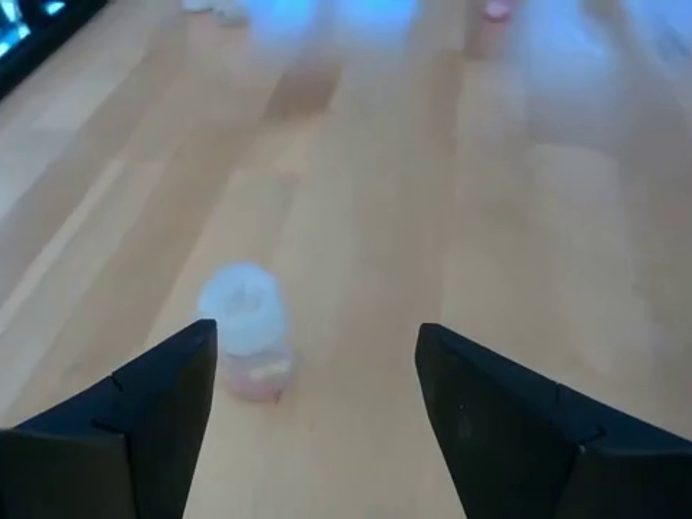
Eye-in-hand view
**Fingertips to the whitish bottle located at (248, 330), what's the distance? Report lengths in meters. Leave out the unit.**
0.072

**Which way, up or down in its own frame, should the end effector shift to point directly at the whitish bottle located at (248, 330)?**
down

